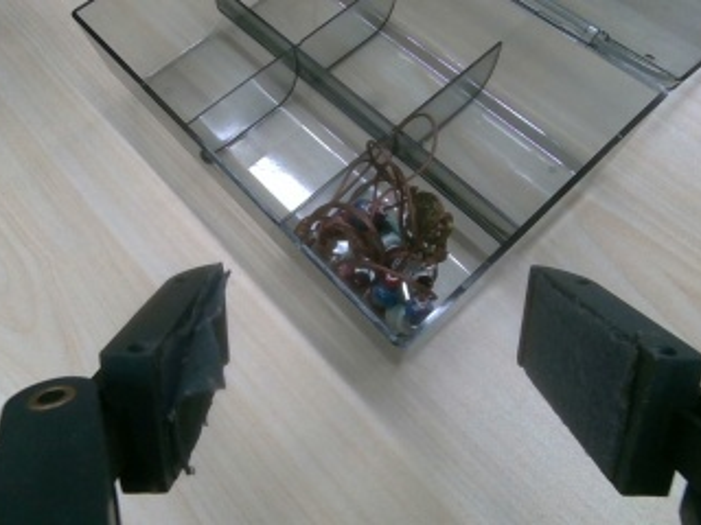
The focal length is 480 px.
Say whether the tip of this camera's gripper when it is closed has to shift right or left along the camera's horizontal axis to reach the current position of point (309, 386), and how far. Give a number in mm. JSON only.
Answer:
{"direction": "left", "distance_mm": 18}

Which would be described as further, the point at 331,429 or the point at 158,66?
the point at 158,66

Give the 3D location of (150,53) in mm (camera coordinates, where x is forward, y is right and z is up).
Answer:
(231, -100, 104)

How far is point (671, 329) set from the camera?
0.17 metres

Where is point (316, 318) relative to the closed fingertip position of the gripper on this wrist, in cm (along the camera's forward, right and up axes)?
(6.6, -1.7, -1.4)

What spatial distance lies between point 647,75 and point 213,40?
0.655ft

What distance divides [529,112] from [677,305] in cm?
9.5

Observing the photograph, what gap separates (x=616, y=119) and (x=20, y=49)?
0.945 feet

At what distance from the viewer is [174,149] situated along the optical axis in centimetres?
20.9

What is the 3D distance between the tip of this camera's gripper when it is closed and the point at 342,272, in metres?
0.06

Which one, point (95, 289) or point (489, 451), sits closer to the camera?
point (489, 451)

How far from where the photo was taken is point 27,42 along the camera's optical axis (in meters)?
0.24

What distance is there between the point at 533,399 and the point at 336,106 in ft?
0.47

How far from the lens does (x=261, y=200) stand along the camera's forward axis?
0.20m

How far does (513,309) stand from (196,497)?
0.425ft

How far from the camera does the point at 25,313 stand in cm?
18.3

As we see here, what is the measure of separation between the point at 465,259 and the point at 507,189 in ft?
0.12

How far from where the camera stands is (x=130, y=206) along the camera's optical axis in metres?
0.20

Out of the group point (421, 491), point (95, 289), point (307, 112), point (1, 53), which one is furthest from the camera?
point (1, 53)

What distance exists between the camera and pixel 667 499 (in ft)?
0.48

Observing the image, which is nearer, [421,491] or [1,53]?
[421,491]

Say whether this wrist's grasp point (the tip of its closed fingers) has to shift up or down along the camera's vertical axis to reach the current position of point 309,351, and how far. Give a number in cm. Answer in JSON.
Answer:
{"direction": "down", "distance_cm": 2.6}

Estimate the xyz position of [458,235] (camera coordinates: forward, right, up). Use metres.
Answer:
(0.188, 0.042, 0.011)

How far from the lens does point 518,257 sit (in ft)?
0.61

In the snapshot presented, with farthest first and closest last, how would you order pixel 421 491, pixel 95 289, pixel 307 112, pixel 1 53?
pixel 1 53, pixel 307 112, pixel 95 289, pixel 421 491

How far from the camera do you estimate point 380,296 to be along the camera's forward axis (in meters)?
0.15

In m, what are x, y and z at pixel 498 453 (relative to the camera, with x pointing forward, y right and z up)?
(0.160, 0.049, -0.064)
